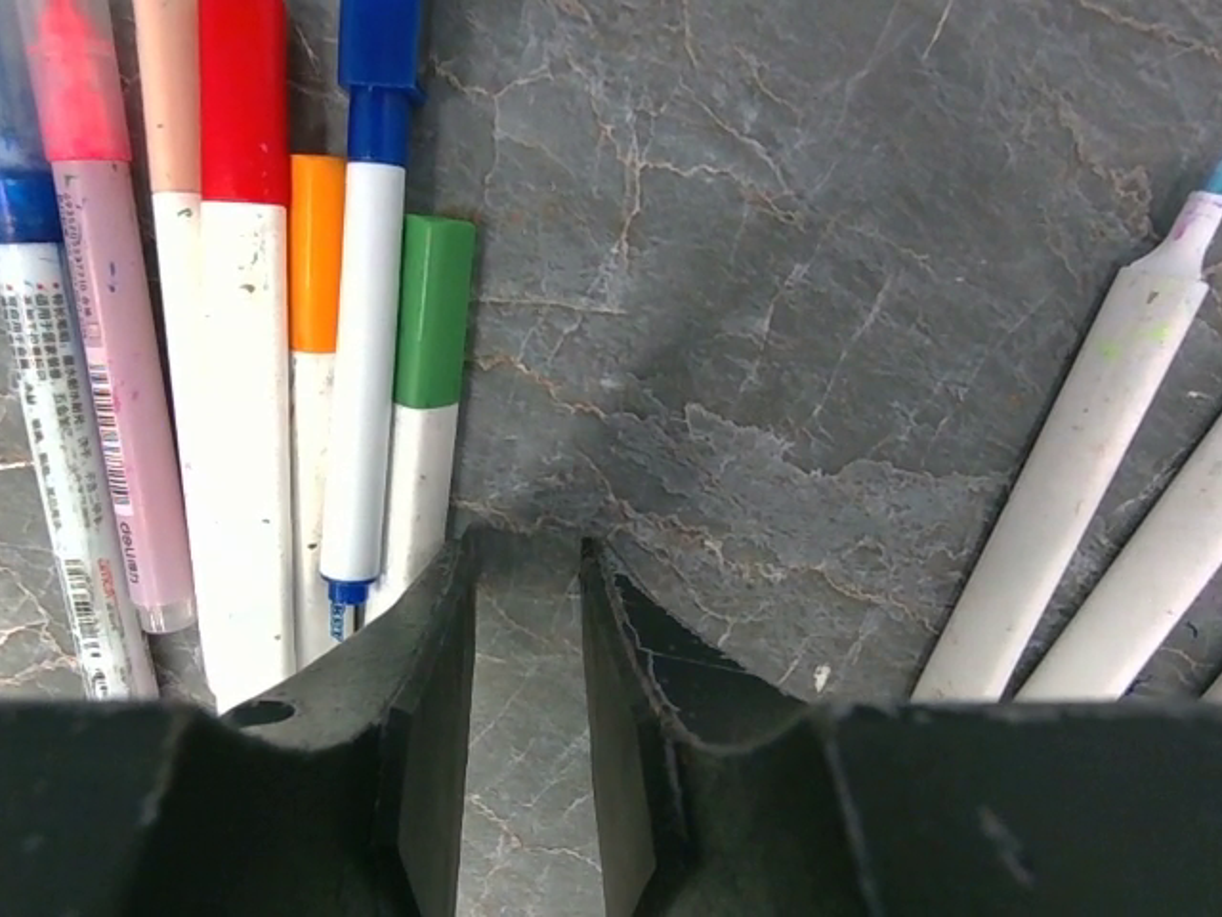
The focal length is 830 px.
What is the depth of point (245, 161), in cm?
12.2
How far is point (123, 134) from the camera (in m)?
0.13
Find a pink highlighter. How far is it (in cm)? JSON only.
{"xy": [79, 109], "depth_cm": 12.4}
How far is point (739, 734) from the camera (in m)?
0.07
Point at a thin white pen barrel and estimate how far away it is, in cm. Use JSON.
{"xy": [33, 287], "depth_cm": 13.0}
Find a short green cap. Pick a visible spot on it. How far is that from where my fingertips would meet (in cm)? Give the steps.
Where the fingertips would meet: at (529, 554), depth ≈ 15.0 cm
Short green cap: at (438, 239), depth ≈ 12.8 cm
Forward = object depth - fingertip depth = 12.8 - 15.0 = -2.2 cm
Right of the fingertips ≈ -1.4 cm
Down from the fingertips ≈ -5.1 cm
Distance = √(forward² + right² + down²) = √((-2.2)² + (-1.4)² + (-5.1)²) = 5.7 cm
